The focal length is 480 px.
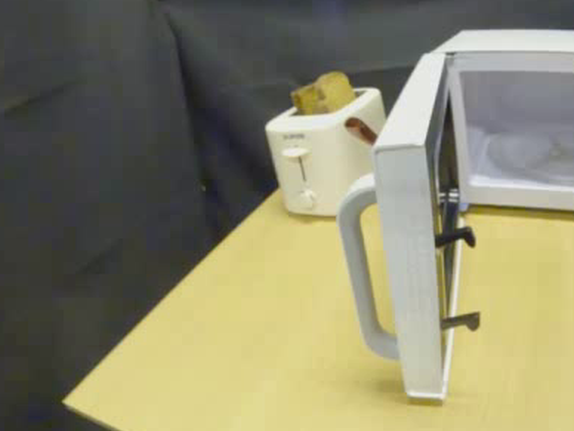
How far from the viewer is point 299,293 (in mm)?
577

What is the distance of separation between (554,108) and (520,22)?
1.135 ft

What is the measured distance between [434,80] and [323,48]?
0.673 metres

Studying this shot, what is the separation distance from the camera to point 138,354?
52.9 cm

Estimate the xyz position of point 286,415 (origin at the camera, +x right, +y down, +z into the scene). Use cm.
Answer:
(-0.2, 20.9, 40.2)

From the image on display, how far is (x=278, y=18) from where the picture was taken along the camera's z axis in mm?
1001

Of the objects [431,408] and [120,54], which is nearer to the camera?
[431,408]

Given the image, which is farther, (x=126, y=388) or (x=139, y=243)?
(x=139, y=243)

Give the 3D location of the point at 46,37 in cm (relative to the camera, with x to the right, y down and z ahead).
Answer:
(-49.0, -42.6, 81.9)

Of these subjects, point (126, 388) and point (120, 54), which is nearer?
point (126, 388)

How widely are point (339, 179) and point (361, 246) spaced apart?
1.256 ft

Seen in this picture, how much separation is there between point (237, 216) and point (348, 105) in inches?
24.78

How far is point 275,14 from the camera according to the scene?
0.998 m

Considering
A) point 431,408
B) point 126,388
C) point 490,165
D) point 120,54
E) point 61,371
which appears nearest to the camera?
point 431,408

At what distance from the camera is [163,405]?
444 mm

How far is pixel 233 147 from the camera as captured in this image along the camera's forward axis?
3.882ft

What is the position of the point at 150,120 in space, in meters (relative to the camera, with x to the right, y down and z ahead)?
(-0.315, -0.254, 1.046)

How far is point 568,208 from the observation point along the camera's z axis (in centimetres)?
56.1

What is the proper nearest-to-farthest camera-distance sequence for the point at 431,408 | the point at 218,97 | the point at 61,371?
1. the point at 431,408
2. the point at 61,371
3. the point at 218,97

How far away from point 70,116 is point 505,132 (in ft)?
2.692

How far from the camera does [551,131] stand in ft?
2.230

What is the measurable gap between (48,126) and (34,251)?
27.5 cm

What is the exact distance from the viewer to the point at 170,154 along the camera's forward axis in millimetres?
1095
